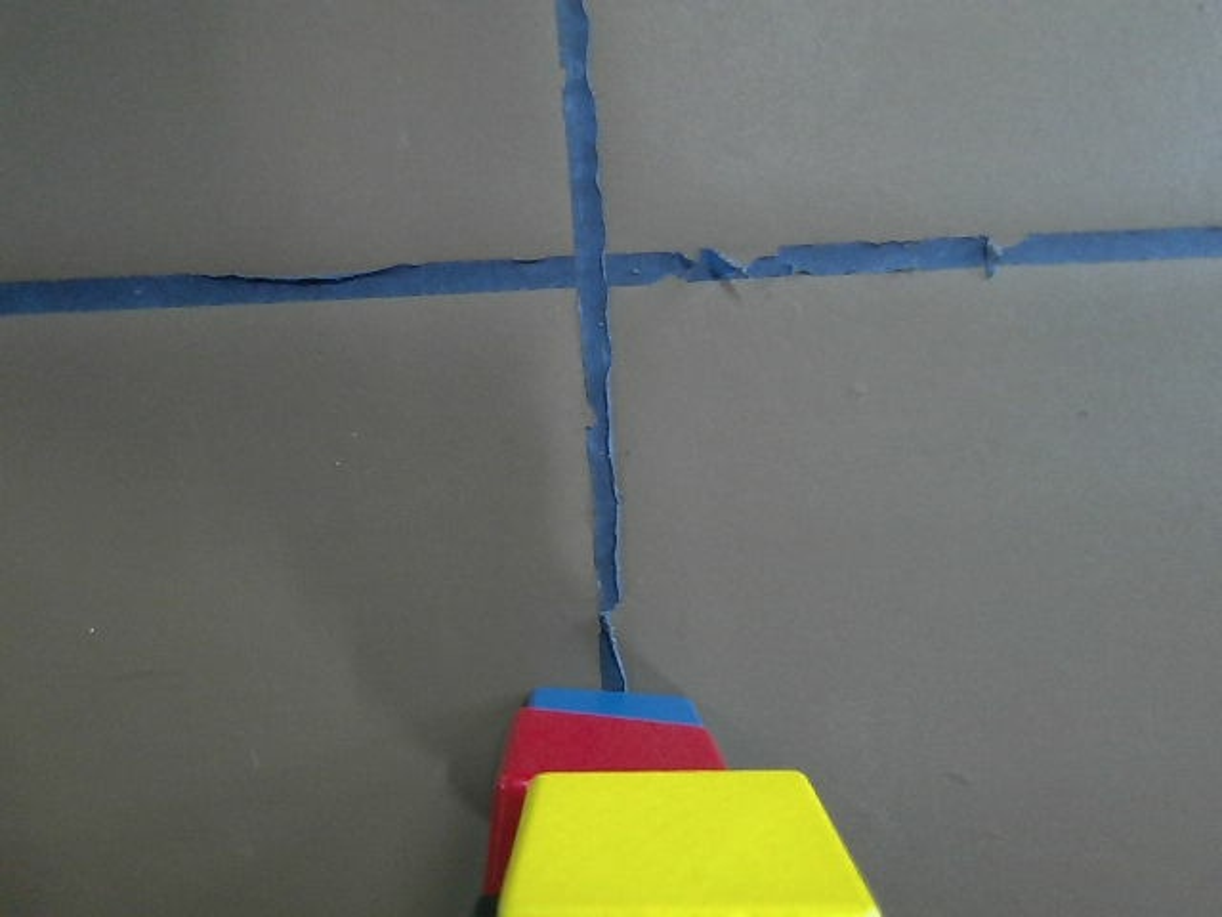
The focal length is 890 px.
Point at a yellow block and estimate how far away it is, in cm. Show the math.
Location: (646, 841)
Opposite edges: (516, 843), (841, 843)
Apparent span = 841 - 516 = 325 px
Physical span ≈ 5.5 cm
Distance = focal length × physical span / apparent span = 890 × 5.5 / 325 = 15.1 cm
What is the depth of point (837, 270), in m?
0.280
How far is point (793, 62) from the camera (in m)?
0.278
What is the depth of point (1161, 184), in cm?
28.6
